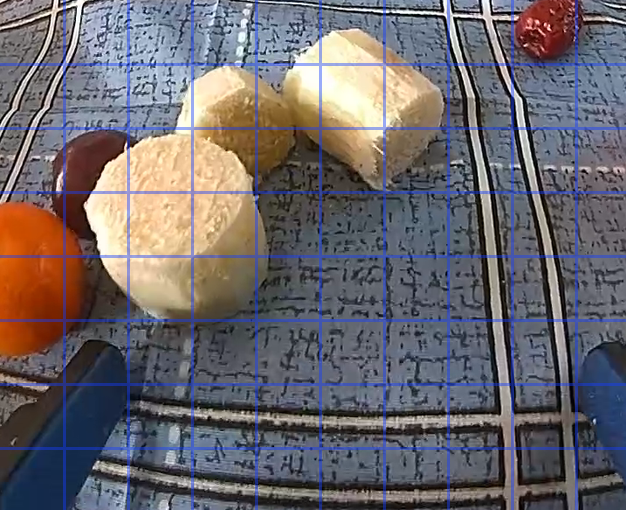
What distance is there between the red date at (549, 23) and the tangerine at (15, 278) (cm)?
17.1 centimeters
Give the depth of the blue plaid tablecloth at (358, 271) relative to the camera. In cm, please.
12.8 centimeters
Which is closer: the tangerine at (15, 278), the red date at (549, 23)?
the tangerine
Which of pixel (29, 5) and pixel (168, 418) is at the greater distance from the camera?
pixel (29, 5)
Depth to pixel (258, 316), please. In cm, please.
12.4 centimeters
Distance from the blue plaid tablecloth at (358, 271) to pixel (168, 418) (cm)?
5.6 centimeters
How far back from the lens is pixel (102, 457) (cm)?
10.9 centimeters
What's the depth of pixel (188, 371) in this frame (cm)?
11.9 centimeters
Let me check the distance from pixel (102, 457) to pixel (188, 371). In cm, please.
2.9 centimeters
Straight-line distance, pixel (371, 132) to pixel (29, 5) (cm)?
17.3 centimeters
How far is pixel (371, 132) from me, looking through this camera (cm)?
12.3 centimeters
